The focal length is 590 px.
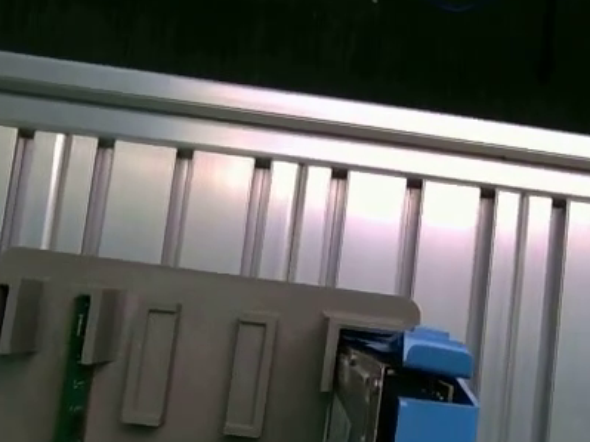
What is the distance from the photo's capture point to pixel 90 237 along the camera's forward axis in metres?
0.303

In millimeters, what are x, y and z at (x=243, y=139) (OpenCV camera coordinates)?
(-26, -41, 310)

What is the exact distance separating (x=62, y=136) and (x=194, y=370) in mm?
135

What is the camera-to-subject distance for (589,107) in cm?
113.0

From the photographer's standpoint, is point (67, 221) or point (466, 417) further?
point (67, 221)

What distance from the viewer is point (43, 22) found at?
115.8cm

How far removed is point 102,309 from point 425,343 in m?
0.179

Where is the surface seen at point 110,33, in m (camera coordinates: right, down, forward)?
(-0.335, -0.341, 1.152)

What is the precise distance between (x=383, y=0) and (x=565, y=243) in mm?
975

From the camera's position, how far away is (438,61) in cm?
114.4

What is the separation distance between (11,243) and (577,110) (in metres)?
1.106

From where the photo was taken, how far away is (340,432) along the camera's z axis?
0.199 meters

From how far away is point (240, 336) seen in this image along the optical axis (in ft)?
0.912

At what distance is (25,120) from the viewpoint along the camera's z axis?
31.2 centimetres

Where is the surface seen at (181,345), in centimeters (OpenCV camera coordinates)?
(-5.4, 6.0, 28.4)

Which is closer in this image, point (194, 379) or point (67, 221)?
point (194, 379)

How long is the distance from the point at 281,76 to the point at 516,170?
2.869ft

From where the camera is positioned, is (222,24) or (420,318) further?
(222,24)

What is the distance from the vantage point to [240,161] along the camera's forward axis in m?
0.308

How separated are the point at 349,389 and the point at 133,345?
0.125 metres

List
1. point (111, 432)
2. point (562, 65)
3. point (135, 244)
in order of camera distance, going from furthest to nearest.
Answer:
point (562, 65) > point (135, 244) > point (111, 432)

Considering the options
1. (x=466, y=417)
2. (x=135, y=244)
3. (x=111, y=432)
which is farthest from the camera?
(x=135, y=244)

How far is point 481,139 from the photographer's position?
0.306 m
